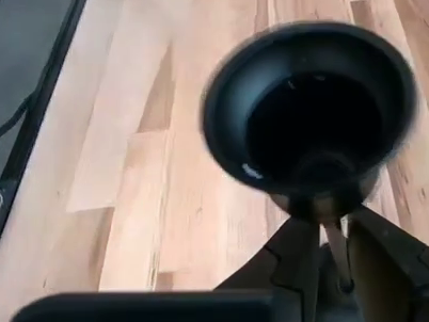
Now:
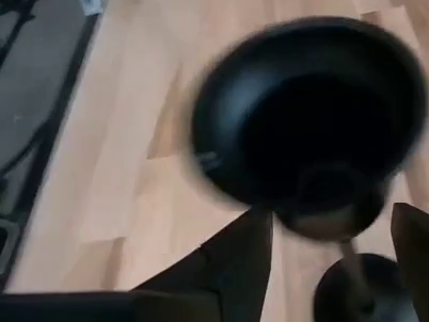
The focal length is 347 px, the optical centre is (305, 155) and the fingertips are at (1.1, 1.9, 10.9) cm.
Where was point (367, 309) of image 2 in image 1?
[347, 290]
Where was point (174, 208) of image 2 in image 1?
[163, 180]
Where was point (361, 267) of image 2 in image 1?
[344, 246]
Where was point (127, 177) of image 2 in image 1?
[116, 151]
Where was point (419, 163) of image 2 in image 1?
[402, 147]
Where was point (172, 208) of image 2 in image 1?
[161, 180]
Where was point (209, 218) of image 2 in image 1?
[198, 190]
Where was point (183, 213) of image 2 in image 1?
[172, 185]
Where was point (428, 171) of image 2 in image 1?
[409, 153]
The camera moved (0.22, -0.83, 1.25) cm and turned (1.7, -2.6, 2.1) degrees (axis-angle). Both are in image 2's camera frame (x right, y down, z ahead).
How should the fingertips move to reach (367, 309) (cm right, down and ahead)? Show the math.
Match in image 1: (347, 290)
Lens distortion: small
Without the rotation = (347, 290) rotated by (-1.7, 2.6, -2.1) degrees = (369, 301)
Disparity in y = 301 - 309 = -8 px, too small to triangulate
Depth ≈ 19.9 cm
Right of the camera = (x - centre x) · depth / focal length = (367 - 305) · 19.9 / 347 = 3.6 cm
Down from the camera = (y - centre y) · depth / focal length = (309 - 155) · 19.9 / 347 = 8.8 cm
From the fingertips = (right, down, depth) - fingertips = (3.6, 8.8, 19.9) - (1.1, 1.9, 10.9) = (2.5, 6.9, 9.0) cm
Between the fingers? no
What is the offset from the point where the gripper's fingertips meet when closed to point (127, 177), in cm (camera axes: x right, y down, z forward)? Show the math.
Match in image 1: (116, 151)
Lens distortion: small
Without the rotation = (116, 151) rotated by (-1.7, 2.6, -2.1) degrees = (136, 168)
Disparity in x = 136 - 127 = 9 px, too small to triangulate
Depth ≈ 30.2 cm
Right of the camera = (x - centre x) · depth / focal length = (127 - 305) · 30.2 / 347 = -15.5 cm
Down from the camera = (y - centre y) · depth / focal length = (177 - 155) · 30.2 / 347 = 1.9 cm
From the fingertips = (right, down, depth) - fingertips = (-15.5, 1.9, 30.2) - (1.1, 1.9, 10.9) = (-16.6, 0.0, 19.3) cm
Between the fingers? no
